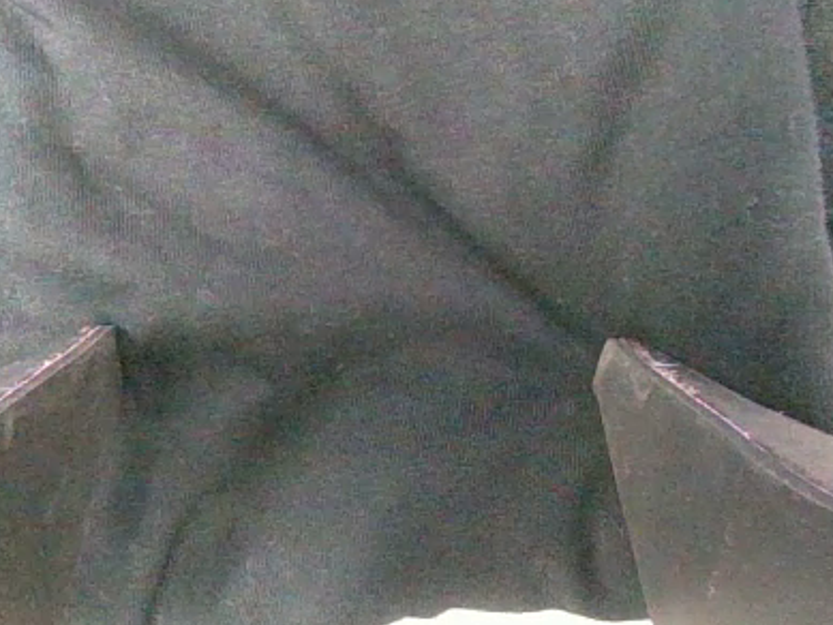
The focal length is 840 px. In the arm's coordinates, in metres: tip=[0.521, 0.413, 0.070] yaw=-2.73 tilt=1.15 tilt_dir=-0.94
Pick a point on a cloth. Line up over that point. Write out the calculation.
Cloth: pixel (375, 78)
Going straight down, the gripper lands at: (363, 363)
Error right in the image ≈ 0.012 m
Error up in the image ≈ 0.045 m
Image right, in the arm's axes = (cos(yaw), sin(yaw)) = (cos(-2.73), sin(-2.73)) = (-0.916, -0.400)
Image up, in the arm's axes = (-sin(yaw), cos(yaw)) = (0.400, -0.916)
Move = error right * image right + error up * image up = 0.012 * (-0.916, -0.400) + 0.045 * (0.400, -0.916) = (0.007, -0.046) m
New position = tip + move = (0.521, 0.413) + (0.007, -0.046) = (0.528, 0.367) m
Length of the move = sqrt(0.007^2 + (-0.046)^2) = 0.047 m
Already lined up (within 0.02 m)? 0.047 >= 0.02, so no
